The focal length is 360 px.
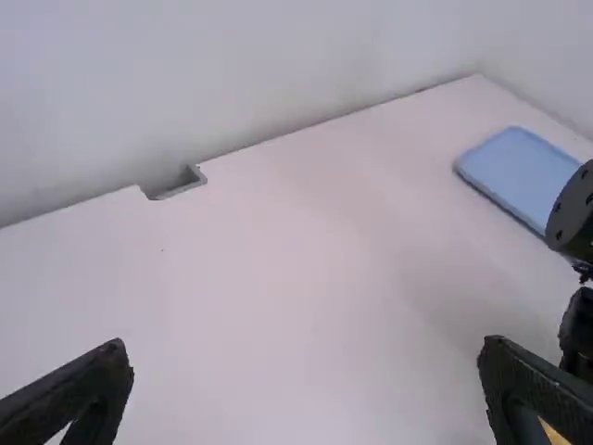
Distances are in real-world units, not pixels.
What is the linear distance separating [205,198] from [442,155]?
1.235 ft

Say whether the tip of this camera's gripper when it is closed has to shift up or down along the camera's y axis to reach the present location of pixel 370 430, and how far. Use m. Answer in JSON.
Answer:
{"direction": "down", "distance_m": 0.119}

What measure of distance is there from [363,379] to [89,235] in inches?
10.57

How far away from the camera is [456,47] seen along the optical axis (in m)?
0.710

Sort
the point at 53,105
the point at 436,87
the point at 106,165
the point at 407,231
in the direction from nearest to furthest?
1. the point at 53,105
2. the point at 106,165
3. the point at 407,231
4. the point at 436,87

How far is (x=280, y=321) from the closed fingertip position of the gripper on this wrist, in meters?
0.222

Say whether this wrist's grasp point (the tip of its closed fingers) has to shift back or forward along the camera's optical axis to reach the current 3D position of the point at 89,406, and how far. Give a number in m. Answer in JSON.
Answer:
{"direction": "back", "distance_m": 0.017}

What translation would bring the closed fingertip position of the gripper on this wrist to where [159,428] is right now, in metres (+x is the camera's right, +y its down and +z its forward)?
(-0.097, 0.100, 0.143)

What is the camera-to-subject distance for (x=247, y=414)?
0.257 metres

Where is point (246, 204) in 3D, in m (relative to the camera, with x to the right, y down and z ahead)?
(-0.062, -0.023, 0.392)

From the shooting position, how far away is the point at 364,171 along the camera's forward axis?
48.5 cm

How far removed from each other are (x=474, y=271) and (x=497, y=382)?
1.170 feet

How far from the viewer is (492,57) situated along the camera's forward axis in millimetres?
832

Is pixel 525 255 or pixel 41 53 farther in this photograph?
pixel 525 255

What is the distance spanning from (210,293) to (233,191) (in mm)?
130

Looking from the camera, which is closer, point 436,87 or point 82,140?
point 82,140

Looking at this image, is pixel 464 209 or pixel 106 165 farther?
pixel 464 209

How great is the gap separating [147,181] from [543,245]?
0.504 meters

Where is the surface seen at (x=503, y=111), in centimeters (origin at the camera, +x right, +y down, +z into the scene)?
(41.4, -23.8, 74.6)

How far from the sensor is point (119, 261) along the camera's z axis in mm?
310

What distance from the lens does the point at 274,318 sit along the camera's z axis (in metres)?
0.311

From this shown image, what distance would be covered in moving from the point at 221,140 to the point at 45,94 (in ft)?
0.633

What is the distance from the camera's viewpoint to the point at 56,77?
27.6 cm

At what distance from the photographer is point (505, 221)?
490 millimetres

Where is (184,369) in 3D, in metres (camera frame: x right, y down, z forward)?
(-0.089, 0.106, 0.266)

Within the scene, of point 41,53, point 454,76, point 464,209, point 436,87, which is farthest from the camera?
point 454,76

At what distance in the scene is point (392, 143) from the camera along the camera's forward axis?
1.803 ft
